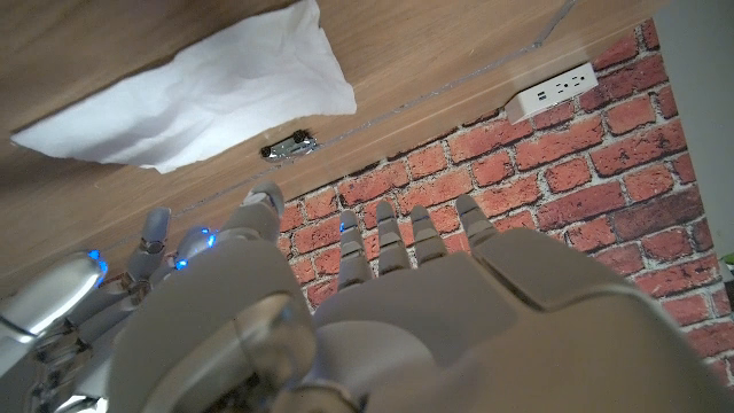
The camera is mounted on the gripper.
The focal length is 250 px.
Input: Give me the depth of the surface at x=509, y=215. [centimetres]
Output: 60.0
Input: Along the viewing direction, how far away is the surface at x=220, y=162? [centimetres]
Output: 30.2
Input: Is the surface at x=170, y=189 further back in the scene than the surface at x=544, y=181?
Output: No
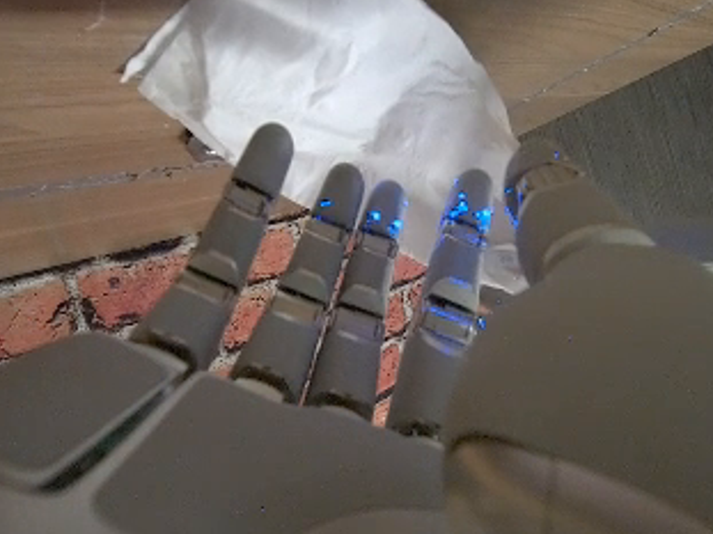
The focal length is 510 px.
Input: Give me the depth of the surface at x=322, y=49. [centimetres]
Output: 19.1
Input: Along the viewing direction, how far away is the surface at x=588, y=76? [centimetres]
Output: 50.1
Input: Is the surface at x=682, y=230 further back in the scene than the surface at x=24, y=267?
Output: No
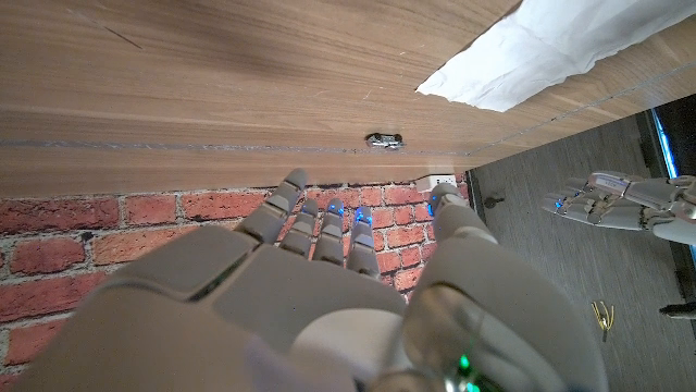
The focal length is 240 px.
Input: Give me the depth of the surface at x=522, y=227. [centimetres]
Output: 182.0
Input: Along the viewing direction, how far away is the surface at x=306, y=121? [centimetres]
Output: 32.8
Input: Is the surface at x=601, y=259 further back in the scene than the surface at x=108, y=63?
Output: Yes
